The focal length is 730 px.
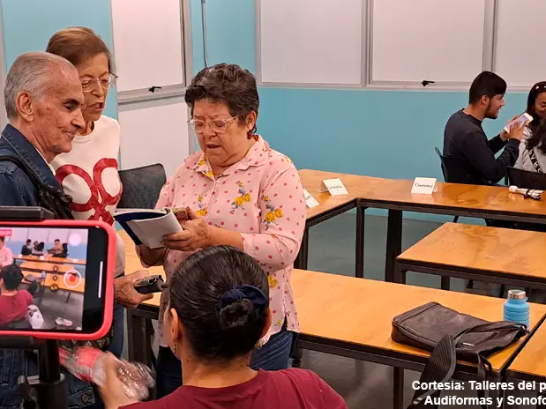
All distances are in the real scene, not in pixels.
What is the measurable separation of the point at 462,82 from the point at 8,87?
17.3 feet

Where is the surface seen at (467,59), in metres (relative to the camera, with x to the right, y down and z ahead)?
(1.65, -1.23, 6.34)

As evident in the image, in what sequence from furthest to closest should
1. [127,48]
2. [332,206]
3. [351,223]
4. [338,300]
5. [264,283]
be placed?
[351,223], [127,48], [332,206], [338,300], [264,283]

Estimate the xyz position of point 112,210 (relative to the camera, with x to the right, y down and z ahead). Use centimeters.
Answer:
(-47, 2, 213)

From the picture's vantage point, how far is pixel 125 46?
5637 mm

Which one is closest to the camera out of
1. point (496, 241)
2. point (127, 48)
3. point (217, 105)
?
point (217, 105)

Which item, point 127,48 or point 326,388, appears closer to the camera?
point 326,388

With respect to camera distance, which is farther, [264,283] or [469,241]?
[469,241]

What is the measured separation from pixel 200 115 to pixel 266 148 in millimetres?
224

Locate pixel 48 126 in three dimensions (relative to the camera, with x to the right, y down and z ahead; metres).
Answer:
(-0.53, -0.18, 1.68)

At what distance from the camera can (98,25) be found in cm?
502

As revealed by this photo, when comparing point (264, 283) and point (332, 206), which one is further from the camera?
point (332, 206)

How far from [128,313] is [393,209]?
2.00 m

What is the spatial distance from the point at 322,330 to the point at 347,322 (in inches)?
4.4

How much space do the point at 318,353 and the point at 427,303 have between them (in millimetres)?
1543

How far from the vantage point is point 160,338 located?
2.08 metres

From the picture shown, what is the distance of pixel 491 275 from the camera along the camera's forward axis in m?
2.97

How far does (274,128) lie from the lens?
7.49m

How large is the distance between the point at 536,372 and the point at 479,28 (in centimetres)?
474

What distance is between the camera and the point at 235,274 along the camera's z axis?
1.41 metres

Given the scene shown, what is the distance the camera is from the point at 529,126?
16.3 ft

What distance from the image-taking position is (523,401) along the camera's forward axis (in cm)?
212

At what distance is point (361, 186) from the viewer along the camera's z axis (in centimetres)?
477
